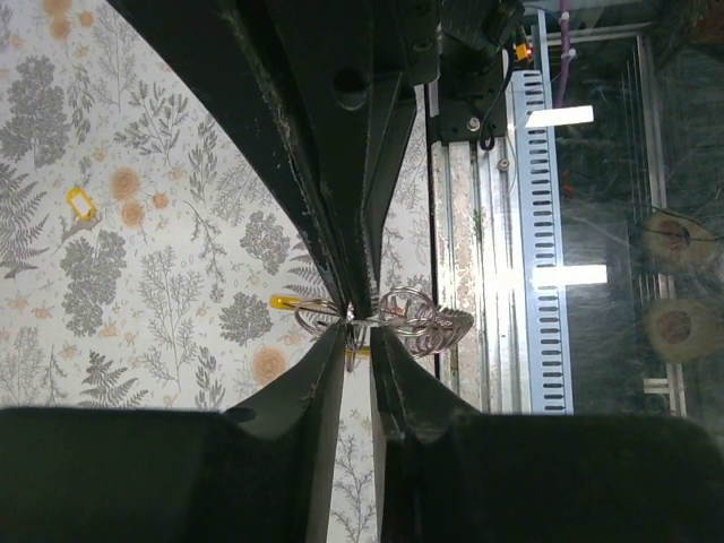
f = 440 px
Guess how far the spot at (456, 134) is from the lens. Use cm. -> 47.2 cm
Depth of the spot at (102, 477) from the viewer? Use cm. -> 3.1 cm
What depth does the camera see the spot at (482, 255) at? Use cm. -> 46.3 cm
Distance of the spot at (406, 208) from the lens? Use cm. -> 48.0 cm
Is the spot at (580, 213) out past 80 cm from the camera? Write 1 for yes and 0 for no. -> 0
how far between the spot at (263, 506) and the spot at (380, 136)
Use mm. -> 108 mm
